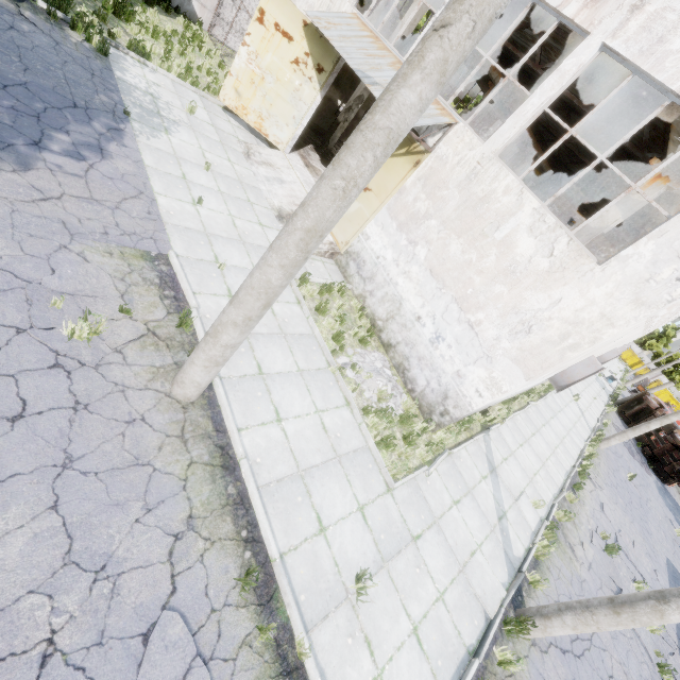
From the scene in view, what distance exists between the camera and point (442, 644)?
19.2 ft

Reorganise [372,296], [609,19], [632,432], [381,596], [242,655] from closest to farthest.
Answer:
[242,655] < [381,596] < [609,19] < [372,296] < [632,432]

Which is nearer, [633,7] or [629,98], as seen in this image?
[633,7]

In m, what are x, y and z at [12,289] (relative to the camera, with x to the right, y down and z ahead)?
(-4.61, -0.71, 4.79)

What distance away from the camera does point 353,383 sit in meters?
8.52

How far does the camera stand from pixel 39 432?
4062 millimetres

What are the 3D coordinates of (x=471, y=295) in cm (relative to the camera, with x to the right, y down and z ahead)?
(336, -113, 871)

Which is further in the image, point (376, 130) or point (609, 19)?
point (609, 19)

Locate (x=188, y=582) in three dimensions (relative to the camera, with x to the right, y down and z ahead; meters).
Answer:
(-1.84, 2.95, 4.13)

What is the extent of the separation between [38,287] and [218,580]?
4825 millimetres

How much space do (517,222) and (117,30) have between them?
14008 mm

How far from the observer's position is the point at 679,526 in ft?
68.9

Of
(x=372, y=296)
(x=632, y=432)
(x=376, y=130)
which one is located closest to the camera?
(x=376, y=130)

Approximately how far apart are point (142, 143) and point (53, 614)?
31.8ft

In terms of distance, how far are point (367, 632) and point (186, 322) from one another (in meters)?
5.81

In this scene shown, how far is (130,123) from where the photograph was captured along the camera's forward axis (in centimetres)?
890

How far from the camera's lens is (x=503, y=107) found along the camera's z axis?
25406mm

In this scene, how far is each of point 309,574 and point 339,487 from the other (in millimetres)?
1552

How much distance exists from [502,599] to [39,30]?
57.9ft

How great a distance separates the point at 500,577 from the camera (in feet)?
25.6

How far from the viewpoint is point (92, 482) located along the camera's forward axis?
4.11 m

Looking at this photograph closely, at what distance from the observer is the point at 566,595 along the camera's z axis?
9.04m

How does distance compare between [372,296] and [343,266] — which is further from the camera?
[343,266]
